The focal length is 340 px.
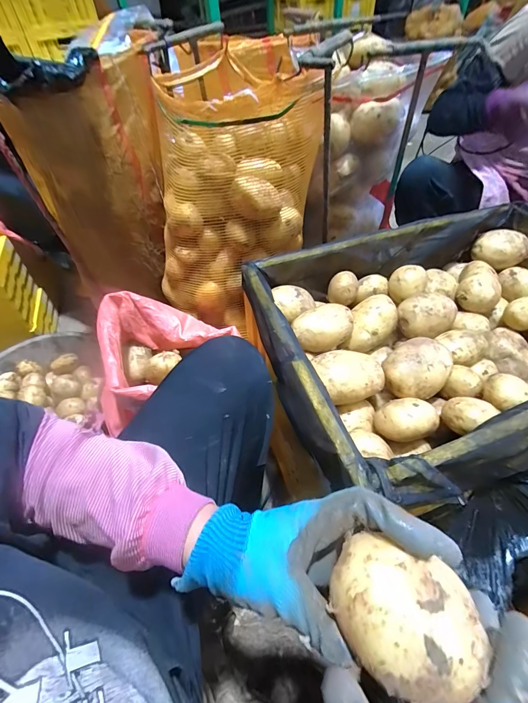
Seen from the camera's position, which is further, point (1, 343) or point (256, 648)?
point (1, 343)

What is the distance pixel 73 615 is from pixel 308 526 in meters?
0.176

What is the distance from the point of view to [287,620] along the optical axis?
216 mm

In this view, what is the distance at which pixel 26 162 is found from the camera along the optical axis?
66.5cm

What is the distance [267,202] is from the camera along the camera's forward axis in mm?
646

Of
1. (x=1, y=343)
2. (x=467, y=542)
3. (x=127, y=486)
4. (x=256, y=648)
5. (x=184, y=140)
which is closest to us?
(x=127, y=486)

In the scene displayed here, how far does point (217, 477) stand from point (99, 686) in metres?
0.184

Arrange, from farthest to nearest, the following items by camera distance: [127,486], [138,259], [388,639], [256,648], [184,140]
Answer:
[138,259]
[184,140]
[256,648]
[127,486]
[388,639]

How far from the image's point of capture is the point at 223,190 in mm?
645

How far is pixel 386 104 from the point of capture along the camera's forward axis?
2.072 feet

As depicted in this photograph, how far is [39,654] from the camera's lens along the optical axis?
0.201 m

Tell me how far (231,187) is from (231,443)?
48.5 centimetres

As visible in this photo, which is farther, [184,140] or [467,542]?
[184,140]

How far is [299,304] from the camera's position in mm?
578

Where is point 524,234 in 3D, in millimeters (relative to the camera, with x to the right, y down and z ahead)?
(538, -242, 696)

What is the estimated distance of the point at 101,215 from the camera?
2.376ft

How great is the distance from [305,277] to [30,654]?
0.577 meters

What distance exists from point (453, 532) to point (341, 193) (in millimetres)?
679

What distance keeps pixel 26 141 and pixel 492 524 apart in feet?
3.092

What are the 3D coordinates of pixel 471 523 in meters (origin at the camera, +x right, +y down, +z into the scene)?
(0.259, 0.216, 0.421)

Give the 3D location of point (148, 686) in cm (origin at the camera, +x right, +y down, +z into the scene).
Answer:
(-8.4, 24.4, 24.5)

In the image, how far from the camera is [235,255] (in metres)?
0.708

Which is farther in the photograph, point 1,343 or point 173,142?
point 1,343
